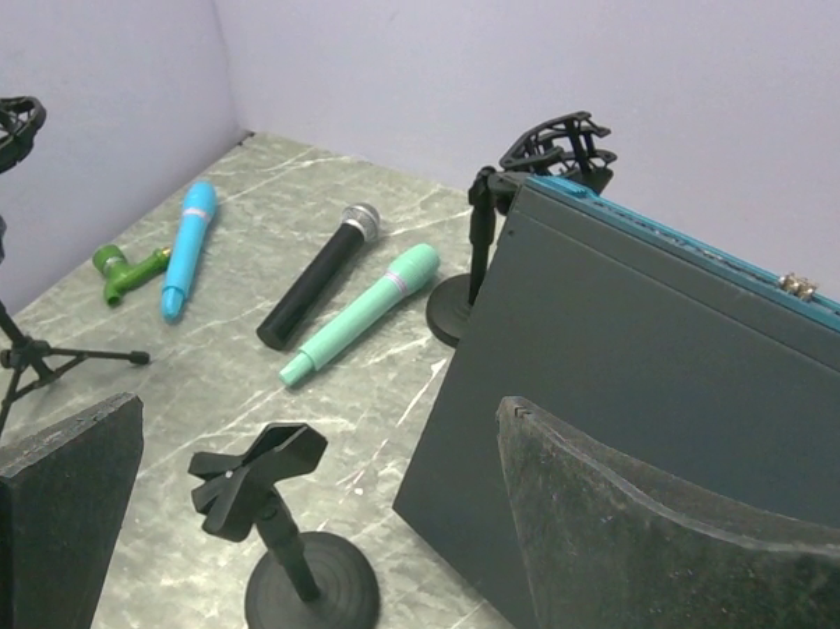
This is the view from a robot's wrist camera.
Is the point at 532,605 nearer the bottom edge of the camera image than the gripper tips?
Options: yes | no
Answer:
yes
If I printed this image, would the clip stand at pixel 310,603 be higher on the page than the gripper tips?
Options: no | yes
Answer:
no
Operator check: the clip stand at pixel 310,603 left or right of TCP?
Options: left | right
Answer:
left
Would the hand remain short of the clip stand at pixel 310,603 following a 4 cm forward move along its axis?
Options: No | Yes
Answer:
Yes
